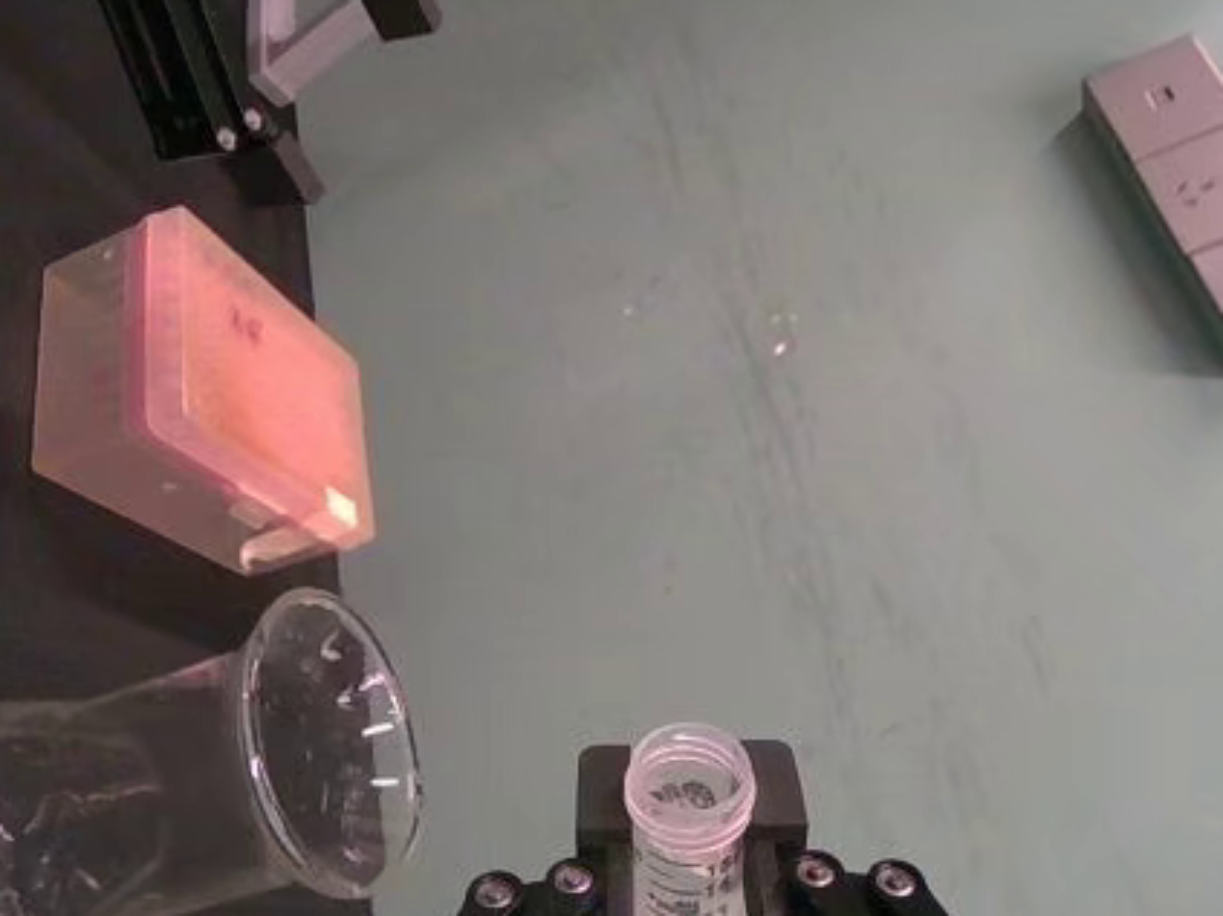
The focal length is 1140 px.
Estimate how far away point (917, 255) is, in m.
0.855
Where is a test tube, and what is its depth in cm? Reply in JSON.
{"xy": [686, 775], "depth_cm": 15.0}
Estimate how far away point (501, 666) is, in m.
0.822
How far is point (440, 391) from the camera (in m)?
0.928
